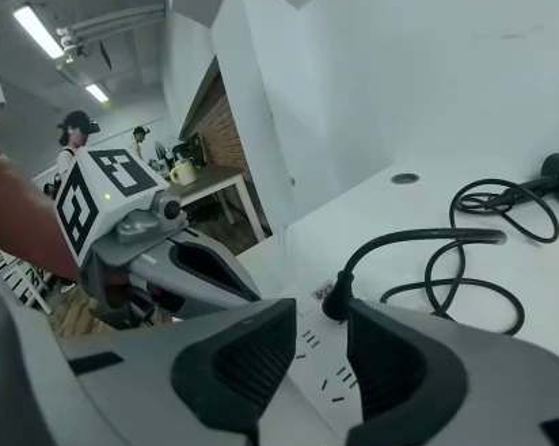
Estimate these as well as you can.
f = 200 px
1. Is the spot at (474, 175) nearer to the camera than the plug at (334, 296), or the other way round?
plug at (334, 296)
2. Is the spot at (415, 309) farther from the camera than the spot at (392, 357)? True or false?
true
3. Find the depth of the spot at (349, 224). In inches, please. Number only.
13.3
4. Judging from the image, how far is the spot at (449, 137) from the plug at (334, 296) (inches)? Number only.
18.4
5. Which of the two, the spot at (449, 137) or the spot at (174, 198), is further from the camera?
spot at (449, 137)
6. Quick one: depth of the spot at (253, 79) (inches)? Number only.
24.7
